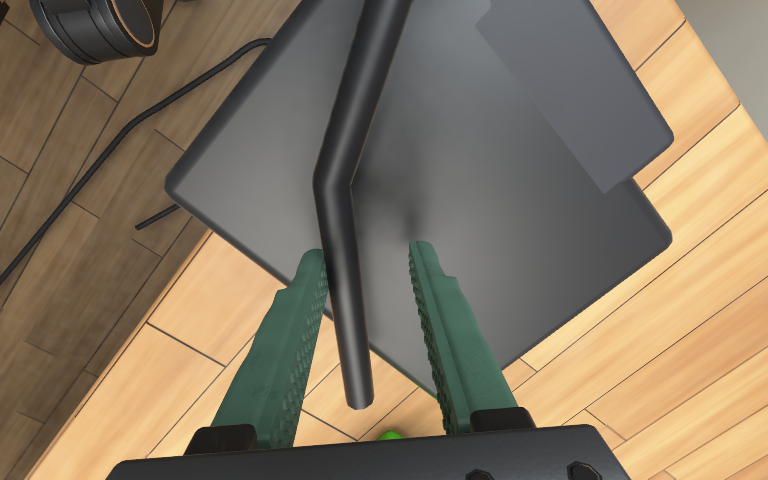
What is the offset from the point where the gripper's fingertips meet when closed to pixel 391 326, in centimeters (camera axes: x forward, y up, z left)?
(3.9, -4.2, -1.2)

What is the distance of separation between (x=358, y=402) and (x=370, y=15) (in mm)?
173

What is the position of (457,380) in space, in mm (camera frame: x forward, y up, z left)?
(83, -34, -18)

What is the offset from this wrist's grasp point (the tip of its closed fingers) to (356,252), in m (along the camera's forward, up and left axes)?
(-0.016, 0.005, 0.005)

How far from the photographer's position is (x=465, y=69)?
0.156m

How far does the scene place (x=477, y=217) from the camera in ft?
0.601

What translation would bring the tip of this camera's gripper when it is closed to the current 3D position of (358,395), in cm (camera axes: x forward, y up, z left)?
(1.1, -7.1, 0.6)

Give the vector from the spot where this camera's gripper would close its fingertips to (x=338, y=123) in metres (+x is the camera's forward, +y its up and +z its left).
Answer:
(-0.041, 0.053, 0.010)

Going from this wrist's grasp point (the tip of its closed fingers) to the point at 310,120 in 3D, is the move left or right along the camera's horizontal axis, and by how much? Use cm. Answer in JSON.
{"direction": "left", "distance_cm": 2.7}

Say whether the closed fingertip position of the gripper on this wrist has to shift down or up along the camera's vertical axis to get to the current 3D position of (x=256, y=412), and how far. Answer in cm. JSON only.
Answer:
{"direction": "down", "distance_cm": 2.8}

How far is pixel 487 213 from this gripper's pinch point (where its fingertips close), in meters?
0.068

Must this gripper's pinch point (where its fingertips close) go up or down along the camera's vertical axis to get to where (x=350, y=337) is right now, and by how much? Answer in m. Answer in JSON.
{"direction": "down", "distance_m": 0.036}

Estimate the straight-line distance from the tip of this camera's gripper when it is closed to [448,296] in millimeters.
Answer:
60

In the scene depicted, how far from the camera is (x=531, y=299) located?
0.670 ft

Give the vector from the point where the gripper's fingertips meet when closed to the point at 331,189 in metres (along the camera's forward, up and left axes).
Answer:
(-0.033, 0.030, 0.013)

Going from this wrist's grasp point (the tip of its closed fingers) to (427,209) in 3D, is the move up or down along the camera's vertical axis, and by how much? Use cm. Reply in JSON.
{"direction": "up", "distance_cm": 2.6}

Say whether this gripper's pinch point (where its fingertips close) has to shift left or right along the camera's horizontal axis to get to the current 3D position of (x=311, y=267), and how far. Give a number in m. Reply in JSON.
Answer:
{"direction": "left", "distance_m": 0.023}

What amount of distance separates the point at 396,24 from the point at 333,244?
0.084m

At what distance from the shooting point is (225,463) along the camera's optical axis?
0.183 ft
